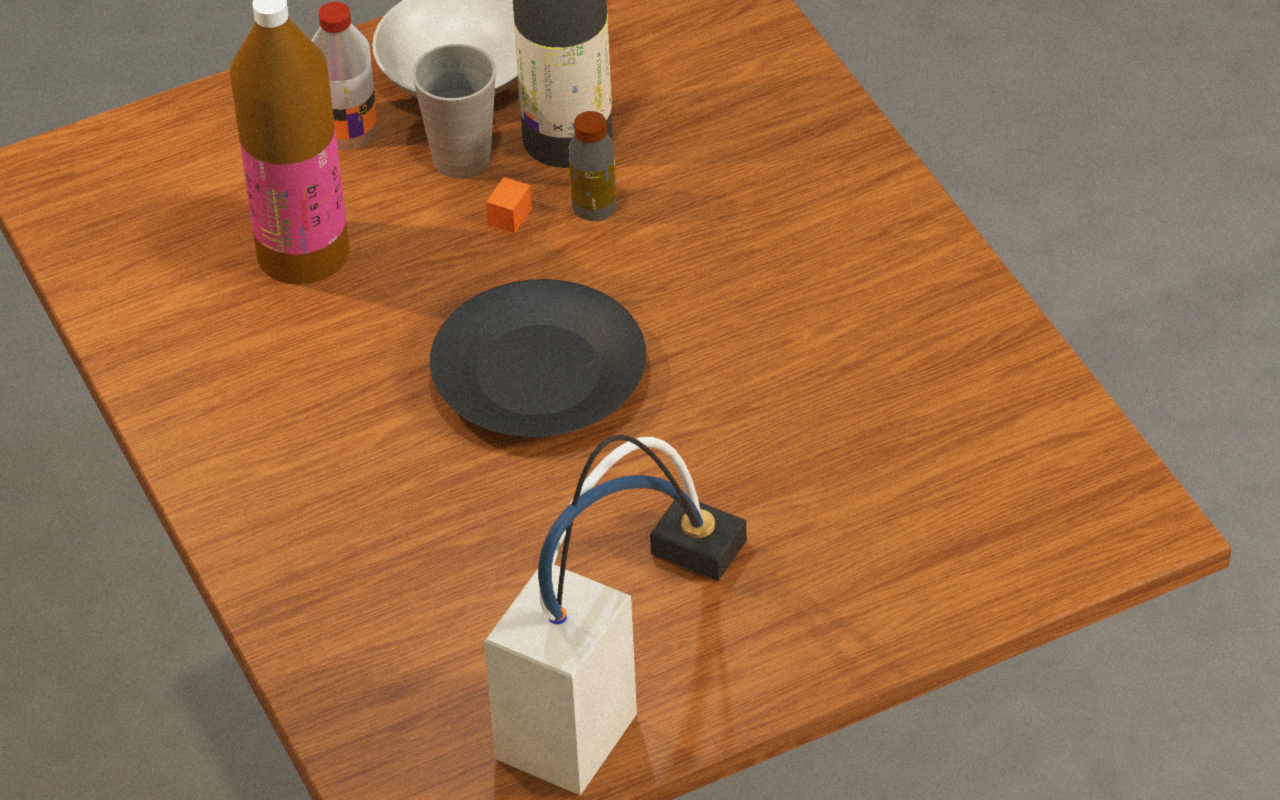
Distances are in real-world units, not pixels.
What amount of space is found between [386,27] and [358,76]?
14.3 centimetres

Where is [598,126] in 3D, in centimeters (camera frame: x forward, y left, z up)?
(354.9, 3.9, 25.5)

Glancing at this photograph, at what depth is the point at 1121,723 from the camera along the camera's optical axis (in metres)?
4.287

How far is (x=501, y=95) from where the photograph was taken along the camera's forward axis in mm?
3742

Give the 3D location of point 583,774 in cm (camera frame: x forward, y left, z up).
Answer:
(314.5, 4.7, -30.9)

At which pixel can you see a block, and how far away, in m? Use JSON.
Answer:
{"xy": [509, 205], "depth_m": 3.593}

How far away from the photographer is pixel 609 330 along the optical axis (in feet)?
11.495

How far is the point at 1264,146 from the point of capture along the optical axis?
193.49 inches

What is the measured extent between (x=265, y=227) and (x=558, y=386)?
31.6 cm

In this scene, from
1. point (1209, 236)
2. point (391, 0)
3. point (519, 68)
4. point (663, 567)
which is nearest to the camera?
point (663, 567)

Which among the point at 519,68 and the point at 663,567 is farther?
the point at 519,68

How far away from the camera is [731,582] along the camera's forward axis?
3.310 metres

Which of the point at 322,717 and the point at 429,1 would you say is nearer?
the point at 322,717

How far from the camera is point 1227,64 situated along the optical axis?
5023 mm

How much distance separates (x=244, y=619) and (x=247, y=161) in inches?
17.60

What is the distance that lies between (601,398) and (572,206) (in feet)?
0.846

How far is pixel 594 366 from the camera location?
3485mm

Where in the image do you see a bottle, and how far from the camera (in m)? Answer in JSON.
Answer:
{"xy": [592, 168], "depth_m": 3.568}

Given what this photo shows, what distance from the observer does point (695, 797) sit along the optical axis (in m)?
4.234
